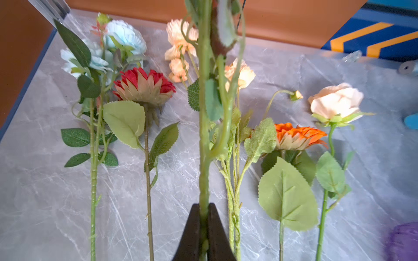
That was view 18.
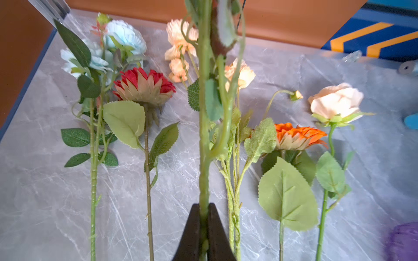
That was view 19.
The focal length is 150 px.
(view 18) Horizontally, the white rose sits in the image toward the right.
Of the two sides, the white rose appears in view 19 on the right.
